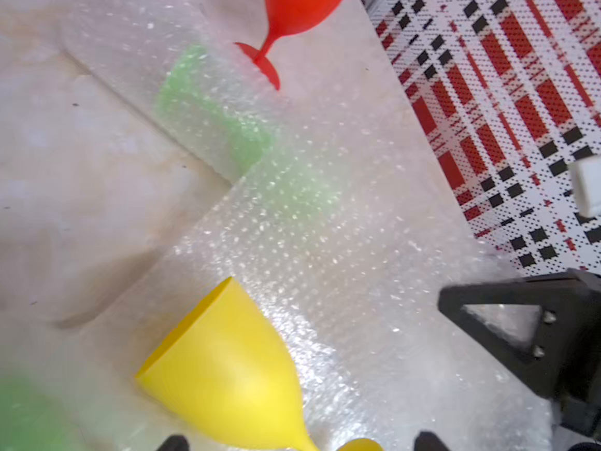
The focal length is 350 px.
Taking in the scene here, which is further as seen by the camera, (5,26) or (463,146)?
(463,146)

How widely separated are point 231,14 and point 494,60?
0.43 metres

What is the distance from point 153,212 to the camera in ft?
0.97

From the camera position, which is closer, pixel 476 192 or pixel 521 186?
pixel 521 186

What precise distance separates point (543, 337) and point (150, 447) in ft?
0.84

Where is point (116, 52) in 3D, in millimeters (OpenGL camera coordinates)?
(-146, 127, -287)

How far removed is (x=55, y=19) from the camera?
31.8cm

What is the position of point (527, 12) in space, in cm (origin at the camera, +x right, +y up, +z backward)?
(34.9, 30.4, -56.3)

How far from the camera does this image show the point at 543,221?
57.9 cm

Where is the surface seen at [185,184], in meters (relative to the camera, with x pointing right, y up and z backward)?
(-0.105, 0.033, -0.321)

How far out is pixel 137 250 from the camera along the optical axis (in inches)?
10.80

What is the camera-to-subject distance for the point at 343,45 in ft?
1.92

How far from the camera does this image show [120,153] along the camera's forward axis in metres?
0.30

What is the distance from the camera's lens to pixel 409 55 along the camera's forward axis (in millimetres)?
711

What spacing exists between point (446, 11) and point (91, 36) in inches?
23.56

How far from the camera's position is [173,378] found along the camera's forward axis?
192 millimetres

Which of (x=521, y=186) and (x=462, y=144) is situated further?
(x=462, y=144)

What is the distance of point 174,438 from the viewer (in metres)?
0.09

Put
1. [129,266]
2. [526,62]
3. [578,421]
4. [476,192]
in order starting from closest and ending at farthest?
[578,421], [129,266], [526,62], [476,192]

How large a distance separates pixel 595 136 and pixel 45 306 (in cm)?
68.6

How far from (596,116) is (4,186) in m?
0.70

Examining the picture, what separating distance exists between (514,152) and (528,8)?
0.659ft

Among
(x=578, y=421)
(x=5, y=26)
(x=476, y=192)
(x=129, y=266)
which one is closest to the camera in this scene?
(x=578, y=421)
